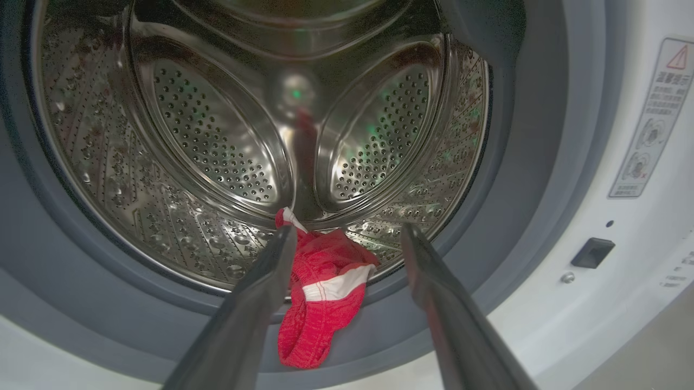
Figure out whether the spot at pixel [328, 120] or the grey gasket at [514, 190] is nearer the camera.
the grey gasket at [514, 190]

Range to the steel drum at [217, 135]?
17.8 in

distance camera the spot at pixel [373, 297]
9.3 in

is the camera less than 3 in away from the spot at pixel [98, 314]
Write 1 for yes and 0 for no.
0

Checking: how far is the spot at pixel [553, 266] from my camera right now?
6.8 in

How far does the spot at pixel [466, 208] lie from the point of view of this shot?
7.6 in

